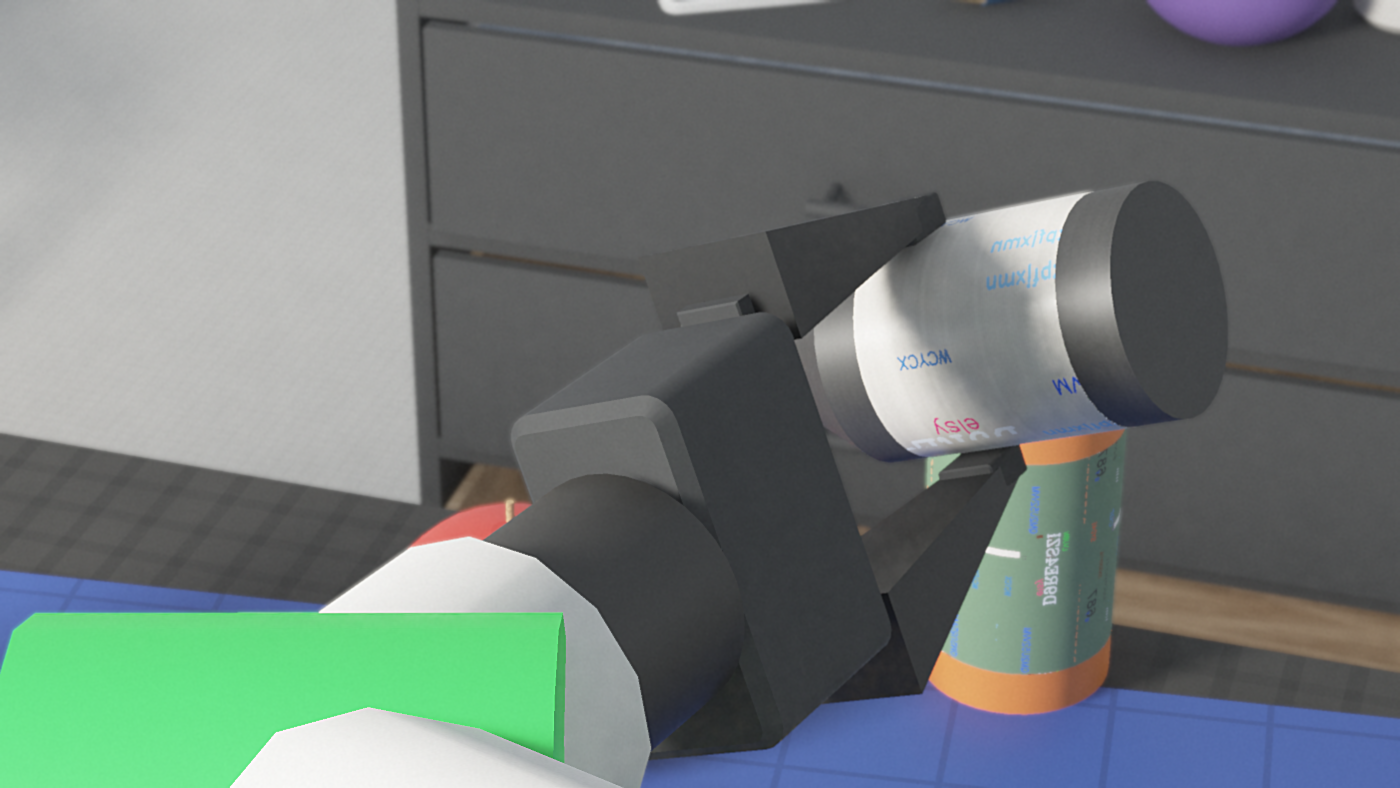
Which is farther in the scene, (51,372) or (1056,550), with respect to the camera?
(51,372)

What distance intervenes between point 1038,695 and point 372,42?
2.587 m

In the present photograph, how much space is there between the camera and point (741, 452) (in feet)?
2.369

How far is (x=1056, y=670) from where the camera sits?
1.029 meters

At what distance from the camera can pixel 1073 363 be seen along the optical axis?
79.5cm

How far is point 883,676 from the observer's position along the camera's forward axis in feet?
2.555

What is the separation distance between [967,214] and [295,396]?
105.2 centimetres

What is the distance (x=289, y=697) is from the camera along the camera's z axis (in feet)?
1.951

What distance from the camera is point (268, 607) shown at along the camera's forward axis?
1.085 metres

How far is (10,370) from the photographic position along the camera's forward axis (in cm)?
293.8

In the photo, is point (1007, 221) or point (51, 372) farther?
point (51, 372)

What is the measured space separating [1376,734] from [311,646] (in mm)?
506

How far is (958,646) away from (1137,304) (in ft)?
0.846

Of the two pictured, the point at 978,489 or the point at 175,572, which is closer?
the point at 978,489

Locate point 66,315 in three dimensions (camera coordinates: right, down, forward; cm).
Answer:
(-57.4, -7.1, 302.4)

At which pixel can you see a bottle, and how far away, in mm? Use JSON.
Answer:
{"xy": [1028, 329], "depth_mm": 798}

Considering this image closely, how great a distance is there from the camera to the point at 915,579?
783mm

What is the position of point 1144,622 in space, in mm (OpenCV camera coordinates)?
(297, 152, 2226)
